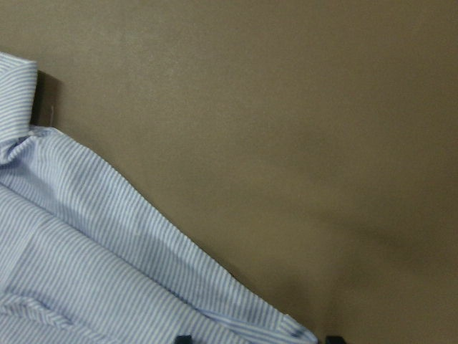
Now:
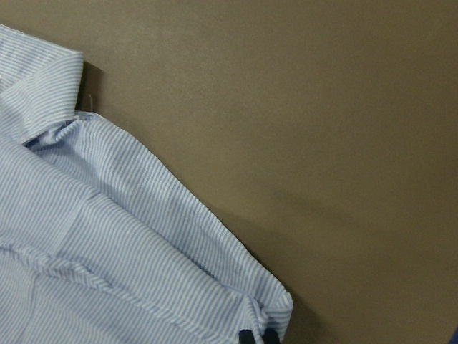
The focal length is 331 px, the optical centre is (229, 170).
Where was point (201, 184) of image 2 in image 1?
[172, 203]
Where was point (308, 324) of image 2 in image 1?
out of view
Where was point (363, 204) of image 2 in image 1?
[352, 219]
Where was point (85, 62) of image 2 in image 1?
[41, 73]
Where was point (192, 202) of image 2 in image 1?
[163, 224]
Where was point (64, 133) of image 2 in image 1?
[17, 152]
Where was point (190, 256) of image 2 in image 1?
[163, 285]
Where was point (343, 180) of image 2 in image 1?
[329, 193]
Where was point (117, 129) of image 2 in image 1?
[76, 145]
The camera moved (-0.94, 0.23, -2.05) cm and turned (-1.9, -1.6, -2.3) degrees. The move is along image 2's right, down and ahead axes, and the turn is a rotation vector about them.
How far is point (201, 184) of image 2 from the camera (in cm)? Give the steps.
Same point in image 1: (172, 203)
Lens distortion: small
Without the rotation = (172, 203) rotated by (1.9, 1.6, 2.3) degrees = (181, 190)
Disparity in x = 181 − 201 = -20 px
Pixels from centre = 181 − 229 = -48 px
Depth = (focal length × move right − pixels from centre × move ahead) ÷ disparity = (331 × (-0.94) − (-48) × (-2.05)) ÷ (-20) = (-311.14 − 98.4) ÷ (-20) = -409.54 ÷ (-20) = 20.5 cm
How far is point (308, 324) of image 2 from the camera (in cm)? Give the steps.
Same point in image 1: out of view, so can't triangulate
Depth by eye ≈ 17.5 cm
